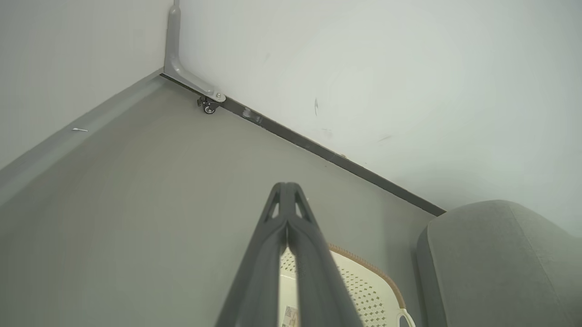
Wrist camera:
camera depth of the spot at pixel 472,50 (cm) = 54
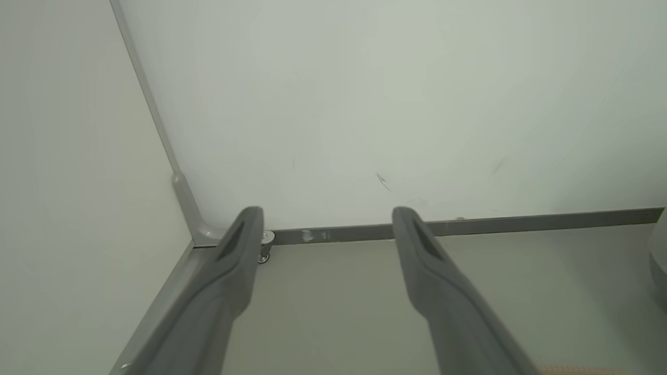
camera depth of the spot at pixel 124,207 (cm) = 59
